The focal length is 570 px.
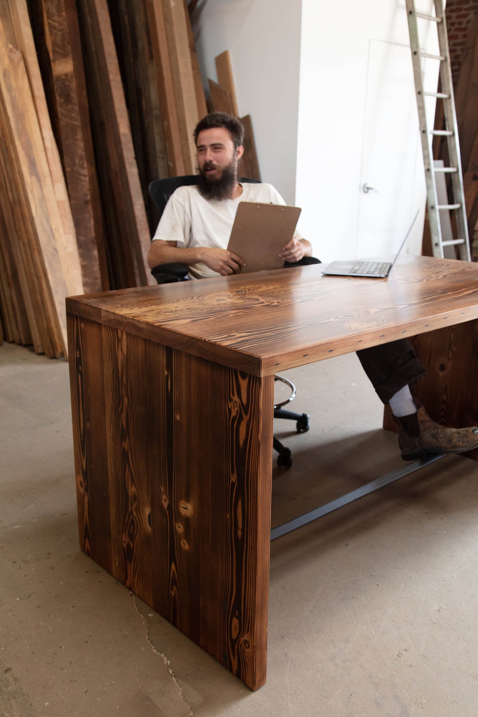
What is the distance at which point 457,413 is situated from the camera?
239 centimetres

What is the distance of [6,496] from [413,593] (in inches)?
54.9

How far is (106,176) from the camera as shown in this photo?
13.9 ft

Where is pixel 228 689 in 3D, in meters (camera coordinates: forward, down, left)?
(1.26, 0.73, 0.02)

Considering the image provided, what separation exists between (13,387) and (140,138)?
2.35m

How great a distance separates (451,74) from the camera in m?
4.98

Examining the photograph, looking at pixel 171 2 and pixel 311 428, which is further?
pixel 171 2

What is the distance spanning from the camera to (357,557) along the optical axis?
1.73m

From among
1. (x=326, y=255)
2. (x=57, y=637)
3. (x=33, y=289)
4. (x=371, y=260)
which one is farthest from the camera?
(x=326, y=255)

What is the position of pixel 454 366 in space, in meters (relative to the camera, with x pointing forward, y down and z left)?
(2.38, 0.03, -0.90)

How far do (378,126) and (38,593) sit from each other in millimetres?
4276

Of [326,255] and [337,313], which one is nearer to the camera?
[337,313]

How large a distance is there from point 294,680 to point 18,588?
79cm

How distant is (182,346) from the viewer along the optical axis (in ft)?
4.01

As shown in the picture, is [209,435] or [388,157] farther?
[388,157]

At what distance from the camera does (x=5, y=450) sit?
237 centimetres

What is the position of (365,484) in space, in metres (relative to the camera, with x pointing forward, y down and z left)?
(2.09, 0.46, -0.46)

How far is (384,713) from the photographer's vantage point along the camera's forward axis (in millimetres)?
1201

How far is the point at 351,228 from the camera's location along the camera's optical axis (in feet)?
15.3

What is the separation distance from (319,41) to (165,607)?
150 inches

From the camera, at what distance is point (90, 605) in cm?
152

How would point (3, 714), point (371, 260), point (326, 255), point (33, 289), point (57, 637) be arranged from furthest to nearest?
point (326, 255), point (33, 289), point (371, 260), point (57, 637), point (3, 714)

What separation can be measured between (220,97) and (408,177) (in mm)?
1861
